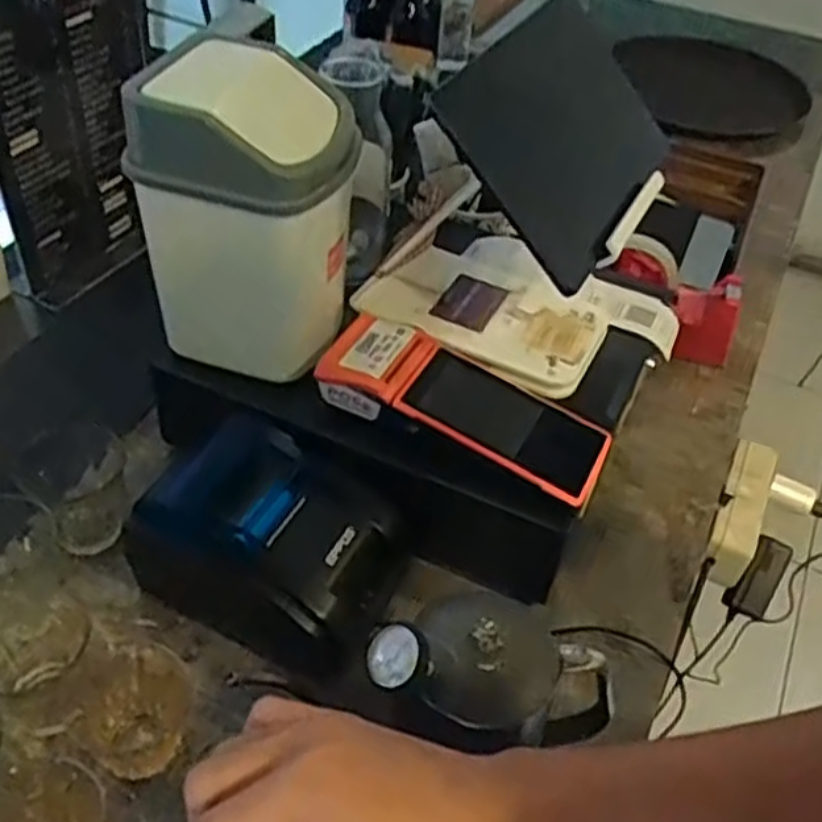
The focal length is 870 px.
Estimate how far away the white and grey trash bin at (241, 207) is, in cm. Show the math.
Edge pixels: (243, 39), (243, 375)
Physical span ≈ 25.0 cm
Span in the image = 375 - 39 = 336 px
Distance = focal length × physical span / span in the image = 870 × 25.0 / 336 = 64.7 cm
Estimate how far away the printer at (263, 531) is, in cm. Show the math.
Edge pixels: (159, 479), (382, 608)
Physical span ≈ 19.0 cm
Span in the image = √((382 - 159)² + (608 - 479)²) = 258 px
Distance = focal length × physical span / span in the image = 870 × 19.0 / 258 = 64.1 cm
